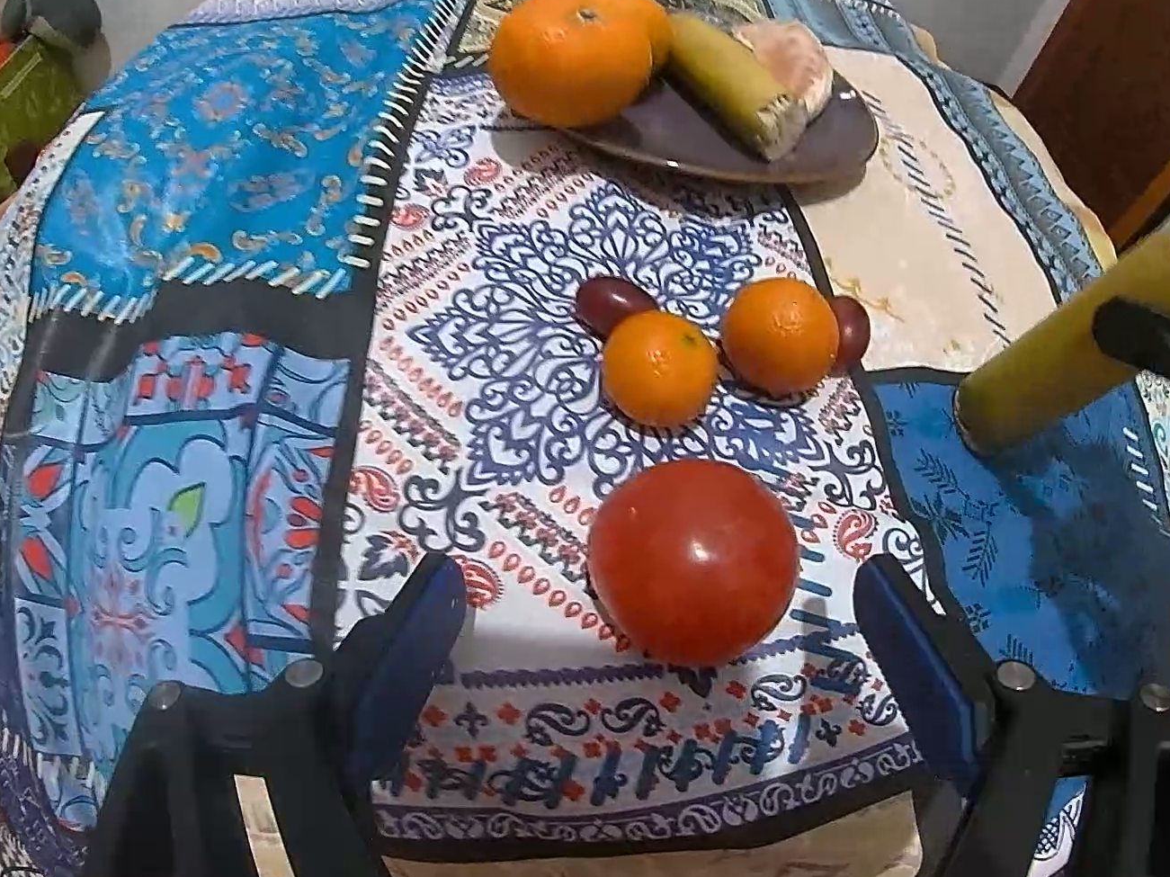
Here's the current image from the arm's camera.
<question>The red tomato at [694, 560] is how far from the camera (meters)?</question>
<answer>0.105 meters</answer>
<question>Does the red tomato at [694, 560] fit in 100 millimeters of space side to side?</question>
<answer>yes</answer>
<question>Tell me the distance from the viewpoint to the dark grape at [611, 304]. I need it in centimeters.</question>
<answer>17.0 centimeters</answer>
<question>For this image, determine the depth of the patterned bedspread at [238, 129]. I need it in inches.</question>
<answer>7.4 inches</answer>
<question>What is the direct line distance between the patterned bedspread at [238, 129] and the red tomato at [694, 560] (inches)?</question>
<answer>11.3 inches</answer>
